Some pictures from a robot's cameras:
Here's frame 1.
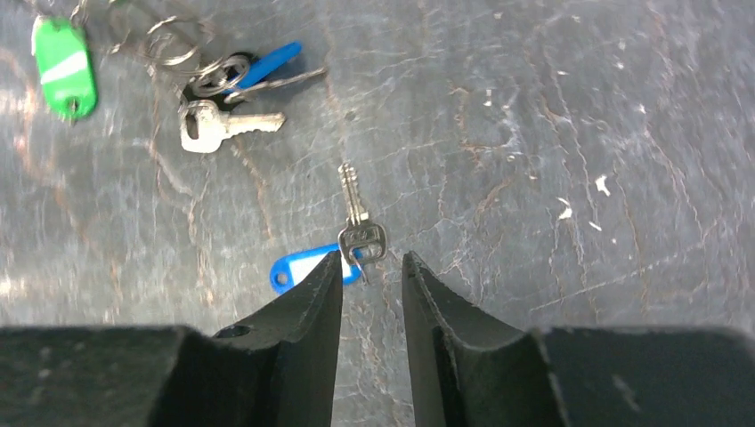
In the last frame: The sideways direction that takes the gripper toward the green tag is left.
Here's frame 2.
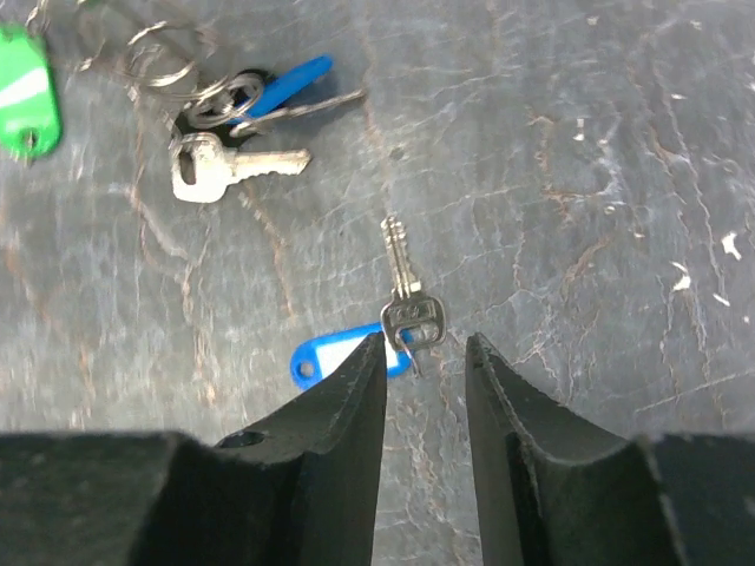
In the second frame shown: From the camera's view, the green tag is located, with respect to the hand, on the left.
